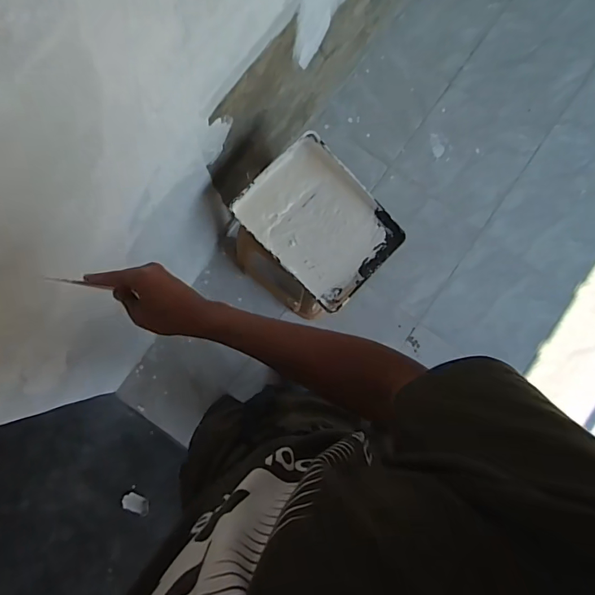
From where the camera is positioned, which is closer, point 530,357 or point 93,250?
point 93,250

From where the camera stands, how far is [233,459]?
20.36 inches

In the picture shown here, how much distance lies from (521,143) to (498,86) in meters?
0.238

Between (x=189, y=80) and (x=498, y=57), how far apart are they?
55.02 inches

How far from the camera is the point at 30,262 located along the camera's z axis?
634 millimetres

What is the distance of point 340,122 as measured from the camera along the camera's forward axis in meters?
1.543

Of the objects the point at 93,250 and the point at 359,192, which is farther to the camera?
the point at 359,192

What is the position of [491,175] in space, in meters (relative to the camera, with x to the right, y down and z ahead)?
(0.679, -0.427, 1.544)

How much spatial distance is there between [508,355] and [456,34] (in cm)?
116.2

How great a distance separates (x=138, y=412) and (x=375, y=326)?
83.5 cm

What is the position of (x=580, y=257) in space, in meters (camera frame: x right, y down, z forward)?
(0.974, -0.139, 1.523)

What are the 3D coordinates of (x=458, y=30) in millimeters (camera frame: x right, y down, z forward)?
(584, -966, 1601)

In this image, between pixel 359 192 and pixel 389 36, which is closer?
pixel 359 192

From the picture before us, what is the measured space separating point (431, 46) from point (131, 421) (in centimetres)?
163.3

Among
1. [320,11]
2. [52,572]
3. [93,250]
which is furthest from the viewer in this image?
[52,572]

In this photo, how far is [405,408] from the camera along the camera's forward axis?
37.5 centimetres

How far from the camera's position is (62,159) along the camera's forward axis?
1.816 ft

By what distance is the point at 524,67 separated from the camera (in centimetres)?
159.3

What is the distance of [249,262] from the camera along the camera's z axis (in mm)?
1342

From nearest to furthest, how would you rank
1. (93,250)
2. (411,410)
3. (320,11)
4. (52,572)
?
(411,410), (93,250), (320,11), (52,572)

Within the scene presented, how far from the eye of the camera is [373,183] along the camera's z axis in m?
1.556

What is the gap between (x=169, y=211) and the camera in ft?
3.075

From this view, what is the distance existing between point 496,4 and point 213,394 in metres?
1.703
